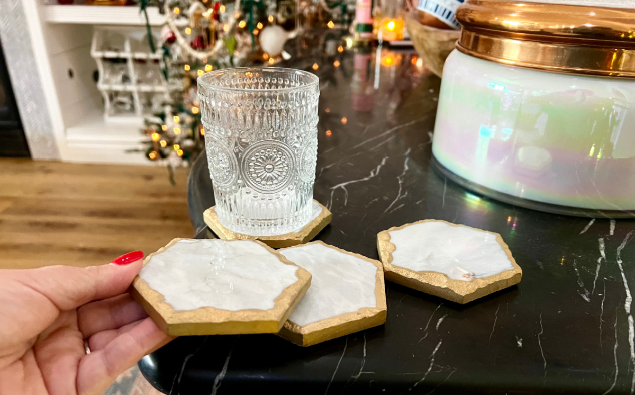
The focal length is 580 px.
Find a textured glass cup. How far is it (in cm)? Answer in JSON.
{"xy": [261, 146], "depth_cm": 36.8}
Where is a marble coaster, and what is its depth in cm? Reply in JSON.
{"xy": [218, 287], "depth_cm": 31.0}
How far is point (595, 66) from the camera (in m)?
0.391
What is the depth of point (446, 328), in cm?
32.6
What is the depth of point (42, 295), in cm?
31.5
